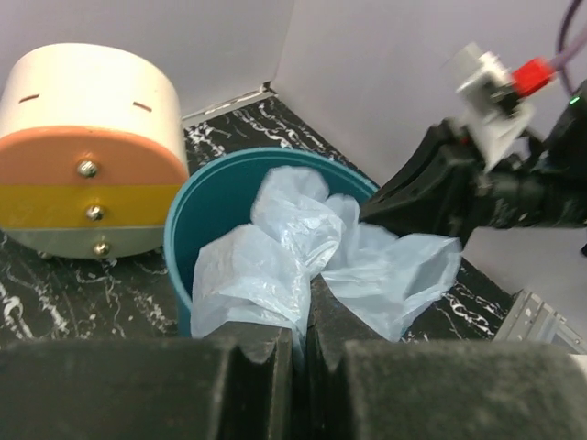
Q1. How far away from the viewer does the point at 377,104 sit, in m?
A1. 0.825m.

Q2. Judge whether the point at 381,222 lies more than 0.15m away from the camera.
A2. Yes.

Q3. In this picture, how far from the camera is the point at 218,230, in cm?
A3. 47.2cm.

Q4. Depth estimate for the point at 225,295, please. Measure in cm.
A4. 9.8cm.

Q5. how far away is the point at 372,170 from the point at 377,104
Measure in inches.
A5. 5.9in.

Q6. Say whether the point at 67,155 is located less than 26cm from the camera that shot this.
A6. No.

